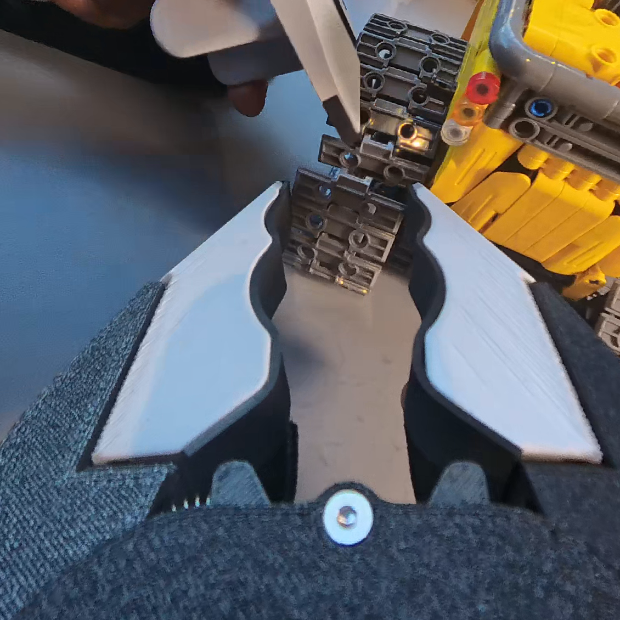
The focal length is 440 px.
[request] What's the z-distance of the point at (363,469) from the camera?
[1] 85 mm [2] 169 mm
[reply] 2
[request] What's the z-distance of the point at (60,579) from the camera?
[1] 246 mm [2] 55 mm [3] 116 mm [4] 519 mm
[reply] 2
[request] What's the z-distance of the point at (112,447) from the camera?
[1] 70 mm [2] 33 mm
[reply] 1
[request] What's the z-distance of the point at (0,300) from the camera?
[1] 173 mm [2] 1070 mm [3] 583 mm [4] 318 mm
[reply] 1
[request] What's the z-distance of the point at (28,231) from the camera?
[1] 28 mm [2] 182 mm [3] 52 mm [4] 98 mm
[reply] 2
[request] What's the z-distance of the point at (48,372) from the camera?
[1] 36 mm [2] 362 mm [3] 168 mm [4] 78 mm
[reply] 3
